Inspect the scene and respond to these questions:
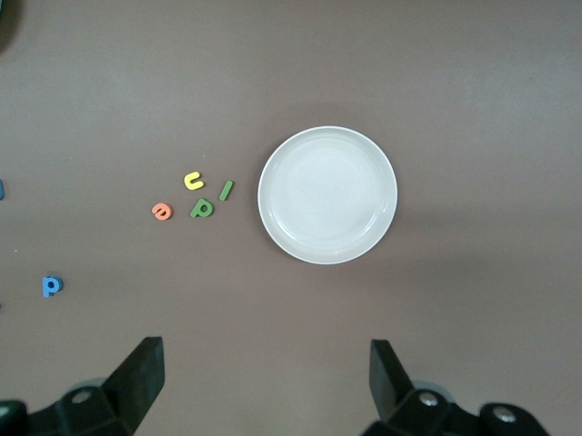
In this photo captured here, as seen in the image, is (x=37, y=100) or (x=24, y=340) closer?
(x=37, y=100)

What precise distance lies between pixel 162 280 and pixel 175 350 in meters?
0.12

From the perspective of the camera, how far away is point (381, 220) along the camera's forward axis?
51.4 centimetres

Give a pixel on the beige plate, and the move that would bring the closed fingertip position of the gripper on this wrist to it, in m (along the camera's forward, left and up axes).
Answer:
(327, 194), offset (0.357, -0.062, 0.096)

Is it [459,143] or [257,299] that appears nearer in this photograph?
[459,143]

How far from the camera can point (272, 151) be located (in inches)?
20.06

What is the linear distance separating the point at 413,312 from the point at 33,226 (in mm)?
607

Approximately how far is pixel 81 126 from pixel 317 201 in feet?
1.17

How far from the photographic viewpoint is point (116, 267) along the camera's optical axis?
1.790ft

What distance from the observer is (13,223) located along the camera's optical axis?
1.740ft

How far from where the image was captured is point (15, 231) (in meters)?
0.53

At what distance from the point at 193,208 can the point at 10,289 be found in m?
0.33

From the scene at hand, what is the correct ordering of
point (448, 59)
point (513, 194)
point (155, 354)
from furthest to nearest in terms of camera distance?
point (513, 194), point (448, 59), point (155, 354)

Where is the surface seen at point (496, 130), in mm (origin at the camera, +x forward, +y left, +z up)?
(505, -295, 129)

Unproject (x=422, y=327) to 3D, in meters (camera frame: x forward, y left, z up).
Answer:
(0.570, -0.210, -0.176)

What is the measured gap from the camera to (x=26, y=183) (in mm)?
517

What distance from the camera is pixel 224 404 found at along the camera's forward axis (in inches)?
23.56

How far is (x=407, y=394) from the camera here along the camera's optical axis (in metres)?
0.11
